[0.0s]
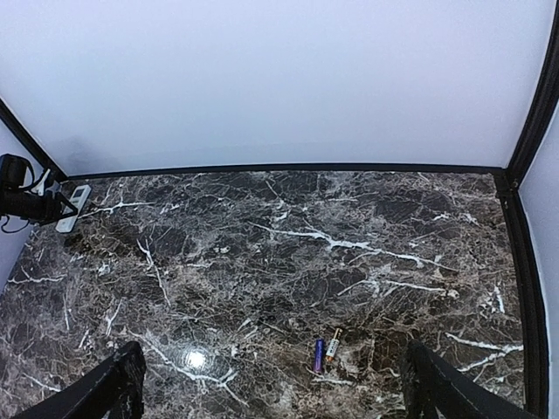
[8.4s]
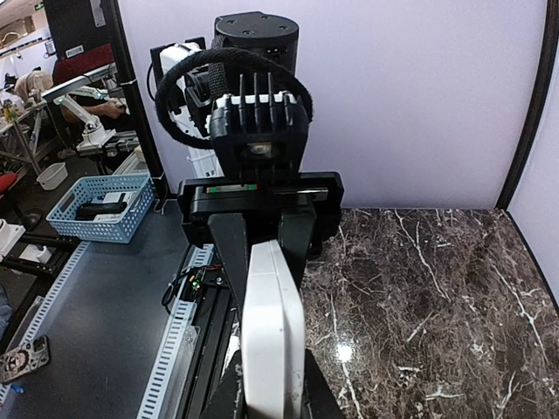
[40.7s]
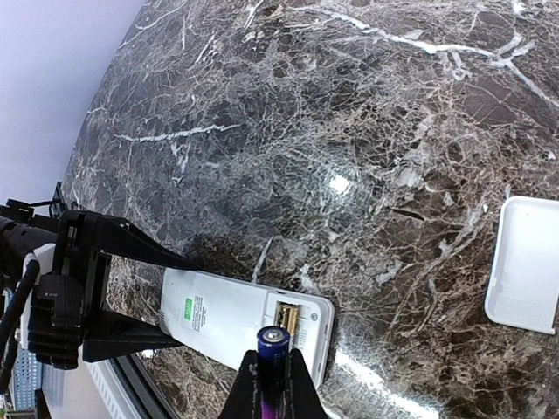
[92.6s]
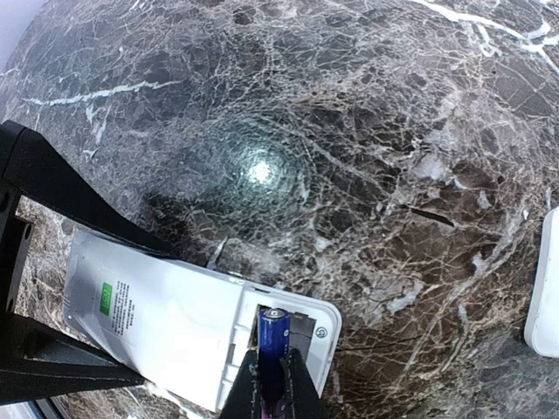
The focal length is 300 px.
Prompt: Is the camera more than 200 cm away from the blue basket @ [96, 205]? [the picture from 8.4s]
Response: No

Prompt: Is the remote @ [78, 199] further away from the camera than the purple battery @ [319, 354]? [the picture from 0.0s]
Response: Yes

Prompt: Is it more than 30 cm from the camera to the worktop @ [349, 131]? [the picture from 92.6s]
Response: No

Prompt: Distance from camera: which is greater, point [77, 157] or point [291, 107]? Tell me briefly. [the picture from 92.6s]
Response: Point [77, 157] sits farther back.

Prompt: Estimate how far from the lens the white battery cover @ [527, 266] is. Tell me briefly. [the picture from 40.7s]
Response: About 10 cm.

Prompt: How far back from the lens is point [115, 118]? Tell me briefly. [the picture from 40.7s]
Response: Point [115, 118] sits about 42 cm away.

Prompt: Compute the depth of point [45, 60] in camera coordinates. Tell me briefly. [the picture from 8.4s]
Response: Maybe 268 cm.

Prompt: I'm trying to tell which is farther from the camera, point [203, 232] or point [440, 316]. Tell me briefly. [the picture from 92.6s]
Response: Farther: point [203, 232]

